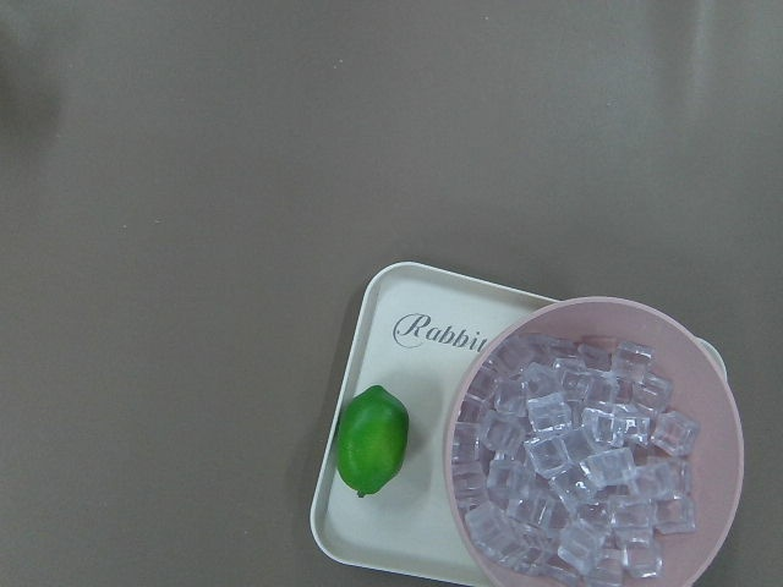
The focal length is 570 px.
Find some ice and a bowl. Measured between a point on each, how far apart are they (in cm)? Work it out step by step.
Ice: at (675, 433), depth ≈ 39.6 cm
Bowl: at (702, 396), depth ≈ 38.4 cm
Gap in the image plane ≈ 3.0 cm
Depth gap = 39.6 - 38.4 = 1.2 cm
Straight-line distance = √(gap in the image plane² + depth gap²) = √(3.0² + 1.2²) = 3.2 cm
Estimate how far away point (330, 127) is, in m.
0.43
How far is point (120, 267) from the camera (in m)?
0.40
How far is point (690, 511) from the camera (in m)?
0.38
